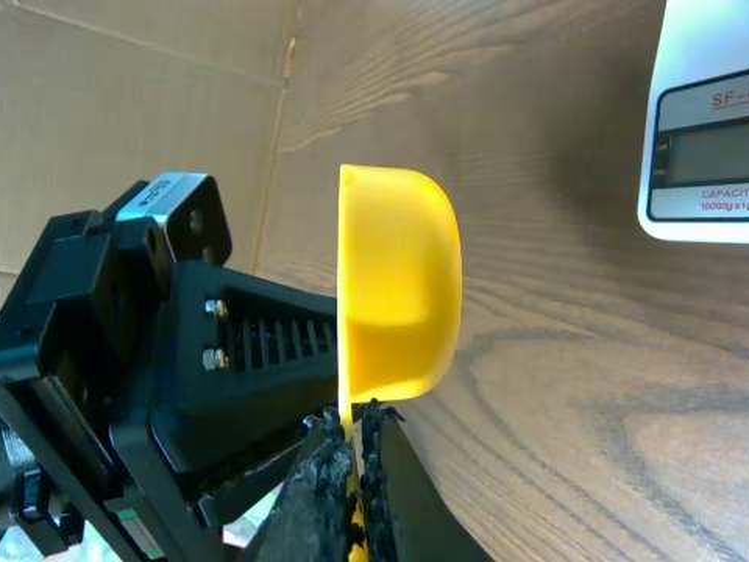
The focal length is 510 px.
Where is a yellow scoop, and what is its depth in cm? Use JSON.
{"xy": [398, 233], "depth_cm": 11.0}
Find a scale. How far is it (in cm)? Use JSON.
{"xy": [741, 177], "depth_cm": 18.5}
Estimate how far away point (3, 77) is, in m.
0.717
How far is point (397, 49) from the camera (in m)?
0.504
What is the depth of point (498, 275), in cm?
32.2
